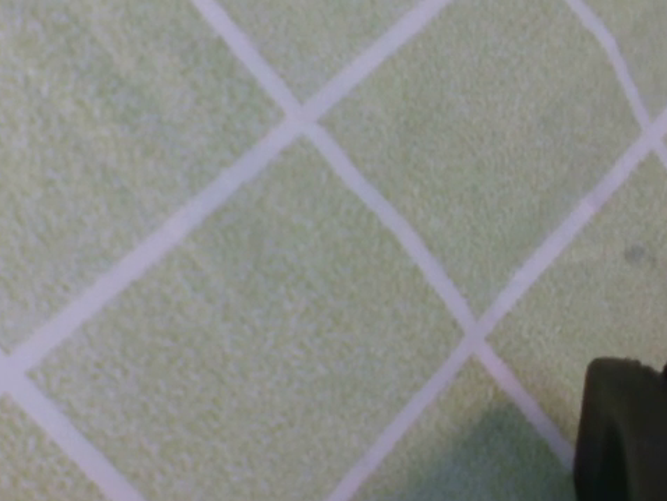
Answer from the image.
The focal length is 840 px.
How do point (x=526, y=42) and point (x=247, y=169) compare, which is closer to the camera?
Point (x=247, y=169).

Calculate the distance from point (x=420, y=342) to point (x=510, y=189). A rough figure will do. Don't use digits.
One inch.

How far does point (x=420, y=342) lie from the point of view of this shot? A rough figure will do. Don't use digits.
Four inches.

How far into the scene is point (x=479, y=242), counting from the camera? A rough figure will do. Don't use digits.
Five inches.

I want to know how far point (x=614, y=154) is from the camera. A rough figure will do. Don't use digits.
Five inches.

